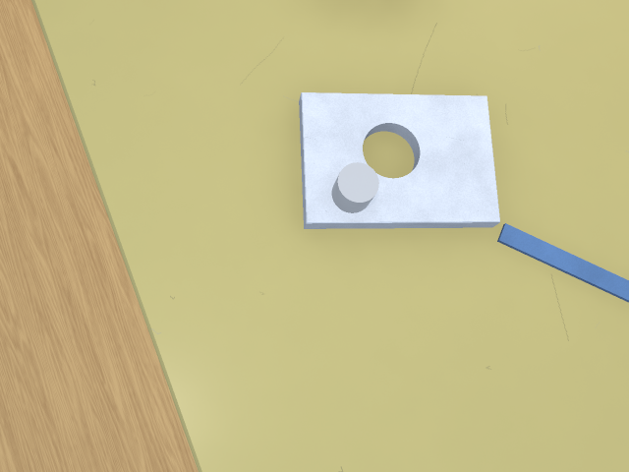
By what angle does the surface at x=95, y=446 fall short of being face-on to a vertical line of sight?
about 0°
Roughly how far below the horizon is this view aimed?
about 74°
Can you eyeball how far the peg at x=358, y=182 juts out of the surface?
about 0.8 inches
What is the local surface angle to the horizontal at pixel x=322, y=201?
about 0°
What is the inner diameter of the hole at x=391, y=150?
about 1.4 inches
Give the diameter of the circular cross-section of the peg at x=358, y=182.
about 0.9 inches
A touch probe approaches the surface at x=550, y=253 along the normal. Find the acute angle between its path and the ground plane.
about 90°
